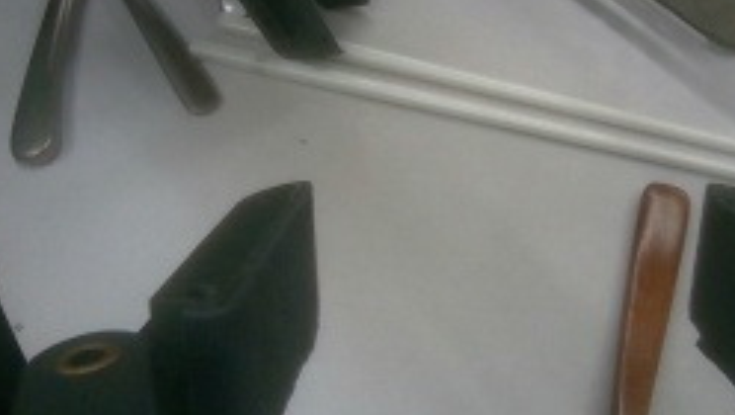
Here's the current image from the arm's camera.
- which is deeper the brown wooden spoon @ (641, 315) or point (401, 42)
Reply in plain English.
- Checking the brown wooden spoon @ (641, 315) against point (401, 42), the farther from the camera turns out to be point (401, 42).
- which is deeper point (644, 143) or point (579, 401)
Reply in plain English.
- Checking point (644, 143) against point (579, 401), the farther from the camera turns out to be point (644, 143).
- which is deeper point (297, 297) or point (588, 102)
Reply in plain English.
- Checking point (297, 297) against point (588, 102), the farther from the camera turns out to be point (588, 102).
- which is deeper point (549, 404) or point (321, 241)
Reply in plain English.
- Checking point (549, 404) against point (321, 241), the farther from the camera turns out to be point (321, 241).
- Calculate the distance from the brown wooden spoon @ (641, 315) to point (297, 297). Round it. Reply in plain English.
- The straight-line distance between the brown wooden spoon @ (641, 315) and point (297, 297) is 0.13 meters.
